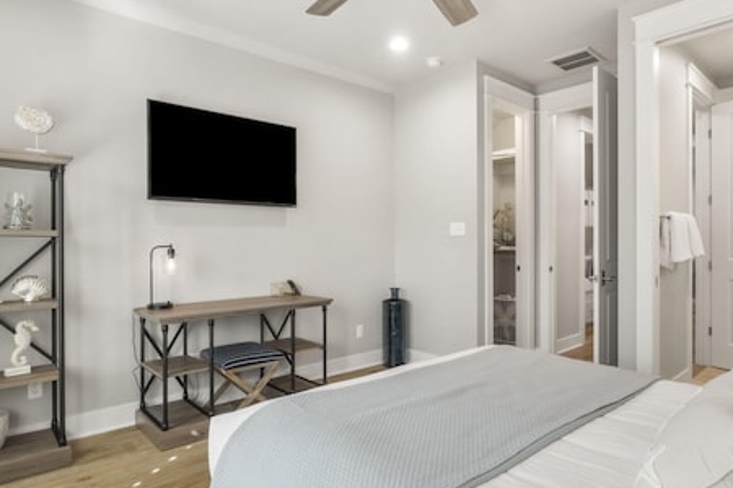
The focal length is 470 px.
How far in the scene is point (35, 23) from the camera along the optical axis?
2772 millimetres

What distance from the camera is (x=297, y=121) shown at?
389 cm

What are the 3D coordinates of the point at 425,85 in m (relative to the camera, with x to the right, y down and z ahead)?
(0.56, -1.45, 4.27)

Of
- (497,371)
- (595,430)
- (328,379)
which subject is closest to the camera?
(595,430)

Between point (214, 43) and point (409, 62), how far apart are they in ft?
5.08

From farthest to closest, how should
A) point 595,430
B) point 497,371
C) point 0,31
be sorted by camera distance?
1. point 0,31
2. point 497,371
3. point 595,430

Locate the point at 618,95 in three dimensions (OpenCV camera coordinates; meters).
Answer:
(1.66, -0.98, 3.01)

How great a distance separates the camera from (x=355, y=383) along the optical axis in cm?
178

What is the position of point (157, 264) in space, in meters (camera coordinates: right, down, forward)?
(-1.39, 0.14, 3.19)

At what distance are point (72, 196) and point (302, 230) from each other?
1618mm

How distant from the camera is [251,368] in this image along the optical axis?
3.32 metres

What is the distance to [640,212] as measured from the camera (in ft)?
9.17

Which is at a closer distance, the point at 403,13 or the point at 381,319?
the point at 403,13

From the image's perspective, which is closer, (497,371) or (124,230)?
(497,371)

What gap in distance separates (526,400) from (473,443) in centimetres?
40

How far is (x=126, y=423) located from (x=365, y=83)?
10.8 ft

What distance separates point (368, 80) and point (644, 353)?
10.3 ft

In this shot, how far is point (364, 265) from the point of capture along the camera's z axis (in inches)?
170

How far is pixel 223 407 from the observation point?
3324mm

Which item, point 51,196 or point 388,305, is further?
point 388,305

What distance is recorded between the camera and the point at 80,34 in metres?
2.91

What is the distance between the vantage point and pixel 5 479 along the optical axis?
2355mm

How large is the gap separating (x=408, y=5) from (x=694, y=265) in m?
3.35
